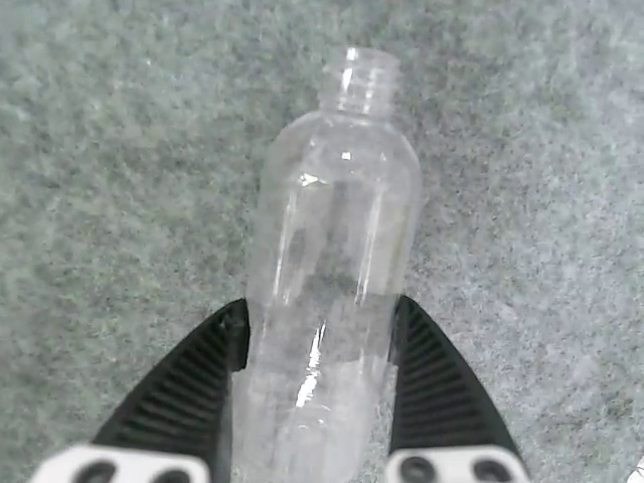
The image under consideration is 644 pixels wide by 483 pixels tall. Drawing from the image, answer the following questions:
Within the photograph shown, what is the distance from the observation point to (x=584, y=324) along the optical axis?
0.171 m

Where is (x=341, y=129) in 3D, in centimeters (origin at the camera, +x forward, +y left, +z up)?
(12.6, -0.3, 3.1)

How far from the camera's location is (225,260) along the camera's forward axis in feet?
0.456

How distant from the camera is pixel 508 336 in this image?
0.546ft

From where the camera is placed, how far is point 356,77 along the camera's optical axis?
13.0 cm

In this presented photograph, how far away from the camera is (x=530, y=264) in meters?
0.161

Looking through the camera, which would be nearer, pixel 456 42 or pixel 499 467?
pixel 499 467

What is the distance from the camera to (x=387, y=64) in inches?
5.29

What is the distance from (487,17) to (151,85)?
0.101 meters

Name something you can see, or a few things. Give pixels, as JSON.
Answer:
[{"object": "uncapped clear bottle", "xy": [337, 273]}]

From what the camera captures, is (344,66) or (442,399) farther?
(344,66)

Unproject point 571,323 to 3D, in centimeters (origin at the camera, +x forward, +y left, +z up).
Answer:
(17.0, -9.0, -3.0)

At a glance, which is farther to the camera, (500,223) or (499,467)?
(500,223)

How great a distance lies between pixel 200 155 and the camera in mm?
131

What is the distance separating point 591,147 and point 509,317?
0.065 metres

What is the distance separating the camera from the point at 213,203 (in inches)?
5.30

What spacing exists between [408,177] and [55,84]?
0.099 metres

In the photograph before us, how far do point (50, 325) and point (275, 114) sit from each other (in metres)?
0.090
